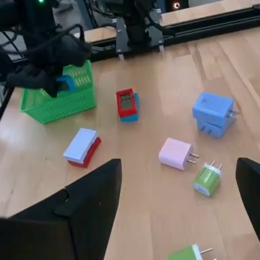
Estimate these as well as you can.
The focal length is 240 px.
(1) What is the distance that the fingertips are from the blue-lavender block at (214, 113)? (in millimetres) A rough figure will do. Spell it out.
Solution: two hundred seventy-four millimetres
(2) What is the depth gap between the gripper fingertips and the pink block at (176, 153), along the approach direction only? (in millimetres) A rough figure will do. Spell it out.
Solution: two hundred thirty-seven millimetres
